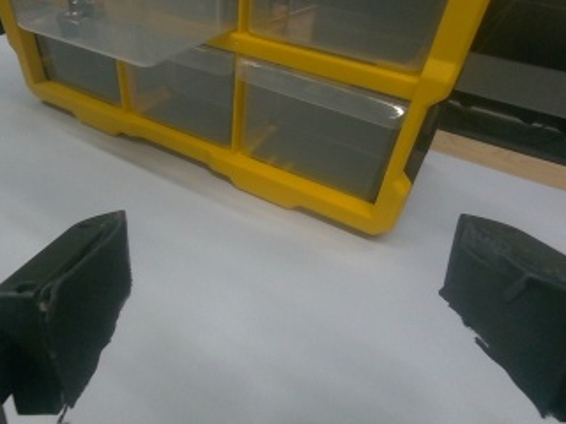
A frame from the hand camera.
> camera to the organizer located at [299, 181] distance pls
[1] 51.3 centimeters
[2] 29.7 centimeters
[2]
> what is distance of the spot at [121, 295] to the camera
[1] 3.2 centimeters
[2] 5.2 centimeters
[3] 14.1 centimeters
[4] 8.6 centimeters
[4]
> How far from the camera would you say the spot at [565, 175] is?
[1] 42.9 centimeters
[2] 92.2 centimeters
[1]
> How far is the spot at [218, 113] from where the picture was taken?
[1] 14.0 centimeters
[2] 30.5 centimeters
[2]
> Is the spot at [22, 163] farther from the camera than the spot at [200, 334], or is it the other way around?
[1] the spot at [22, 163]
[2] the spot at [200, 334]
[1]
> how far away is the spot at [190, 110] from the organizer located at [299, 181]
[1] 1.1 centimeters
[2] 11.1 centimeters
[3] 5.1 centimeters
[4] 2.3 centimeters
[2]
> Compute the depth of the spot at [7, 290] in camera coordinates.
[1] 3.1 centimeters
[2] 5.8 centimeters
[2]
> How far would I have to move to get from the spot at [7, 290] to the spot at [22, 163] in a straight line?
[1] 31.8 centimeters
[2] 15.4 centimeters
[1]
